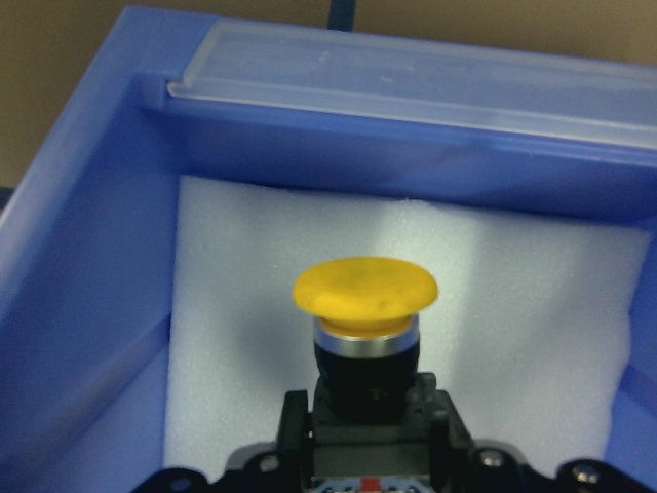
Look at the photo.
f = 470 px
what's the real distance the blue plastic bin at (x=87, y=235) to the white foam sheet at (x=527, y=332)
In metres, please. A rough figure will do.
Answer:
0.16
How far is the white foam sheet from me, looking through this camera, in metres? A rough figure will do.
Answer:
0.19
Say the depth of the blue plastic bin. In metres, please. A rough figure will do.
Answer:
0.12
